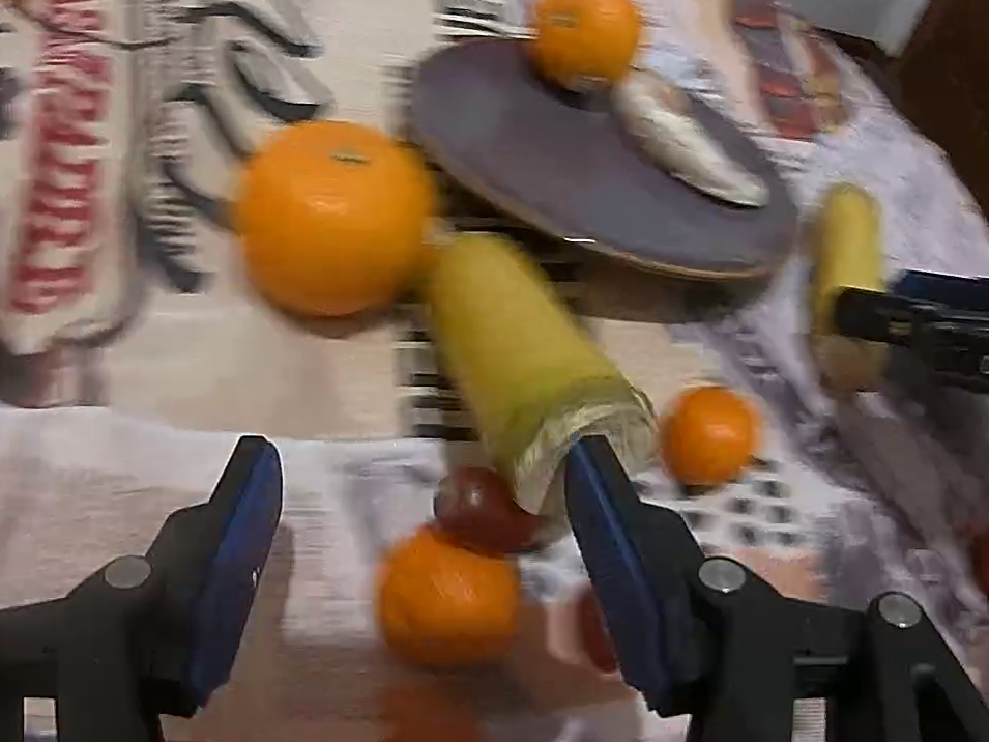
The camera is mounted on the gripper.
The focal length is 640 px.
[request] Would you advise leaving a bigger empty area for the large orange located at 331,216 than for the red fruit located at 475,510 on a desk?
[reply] yes
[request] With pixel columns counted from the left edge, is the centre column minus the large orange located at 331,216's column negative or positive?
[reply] positive
